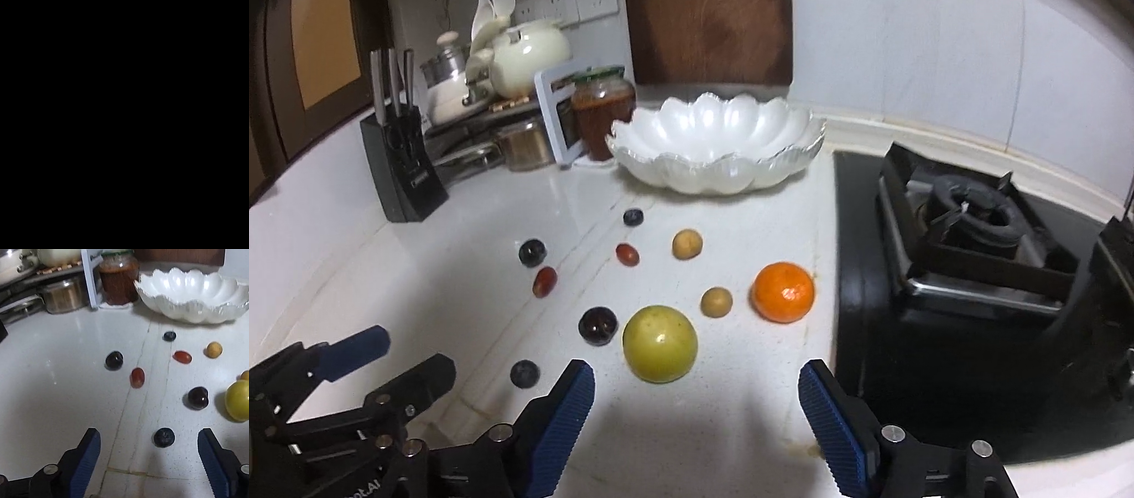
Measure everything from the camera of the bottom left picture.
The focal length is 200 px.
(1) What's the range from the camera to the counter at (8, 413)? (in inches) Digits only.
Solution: 9.4
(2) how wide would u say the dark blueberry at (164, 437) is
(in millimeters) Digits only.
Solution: 24
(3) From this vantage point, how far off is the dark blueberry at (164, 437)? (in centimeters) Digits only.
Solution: 19.9
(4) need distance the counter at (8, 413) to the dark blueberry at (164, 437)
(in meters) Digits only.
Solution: 0.235
